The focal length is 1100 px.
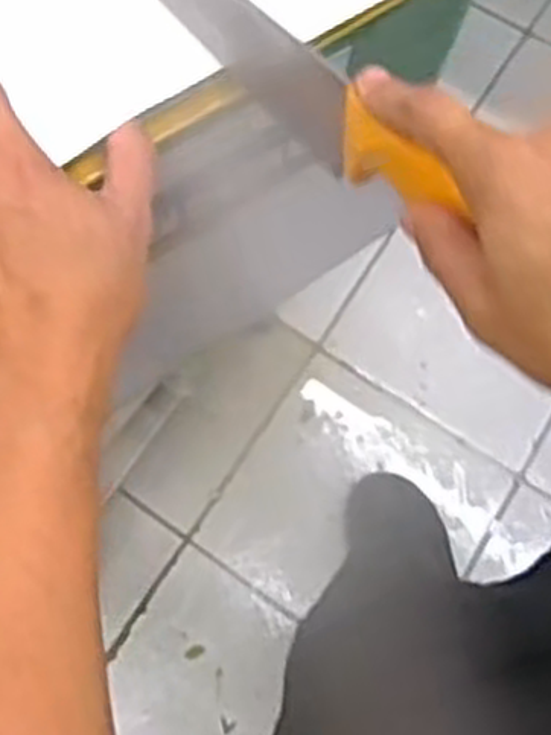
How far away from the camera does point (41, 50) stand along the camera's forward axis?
0.52 meters

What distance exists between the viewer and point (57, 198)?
18.36 inches

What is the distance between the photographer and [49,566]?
40.2cm

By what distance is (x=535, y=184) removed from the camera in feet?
1.13

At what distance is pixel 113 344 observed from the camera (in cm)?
46.8

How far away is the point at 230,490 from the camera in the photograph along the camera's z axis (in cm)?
151.6

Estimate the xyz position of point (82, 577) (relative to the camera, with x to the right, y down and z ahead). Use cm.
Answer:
(-7.0, 7.4, 41.2)

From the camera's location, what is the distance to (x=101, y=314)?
464mm

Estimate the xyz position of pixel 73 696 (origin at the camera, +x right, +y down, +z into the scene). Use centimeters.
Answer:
(-6.9, 10.8, 39.1)

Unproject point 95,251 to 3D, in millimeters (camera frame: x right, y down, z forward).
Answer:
(-77, -49, 467)

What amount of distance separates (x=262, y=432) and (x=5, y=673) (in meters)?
1.15

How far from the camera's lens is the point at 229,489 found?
4.972ft

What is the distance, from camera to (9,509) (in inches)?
15.98
